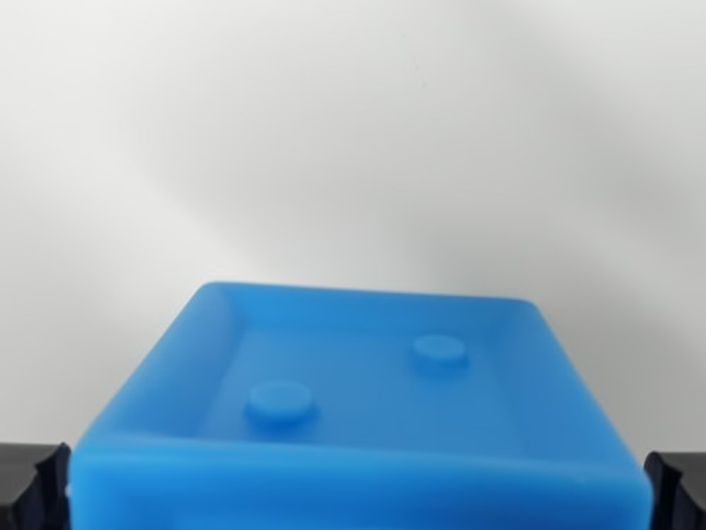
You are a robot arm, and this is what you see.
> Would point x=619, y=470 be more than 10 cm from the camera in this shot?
No
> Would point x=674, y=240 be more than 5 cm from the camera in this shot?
Yes
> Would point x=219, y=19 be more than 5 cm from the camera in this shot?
Yes
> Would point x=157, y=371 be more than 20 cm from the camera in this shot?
No
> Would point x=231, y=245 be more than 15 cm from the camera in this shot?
No
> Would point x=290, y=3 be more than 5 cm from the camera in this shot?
Yes
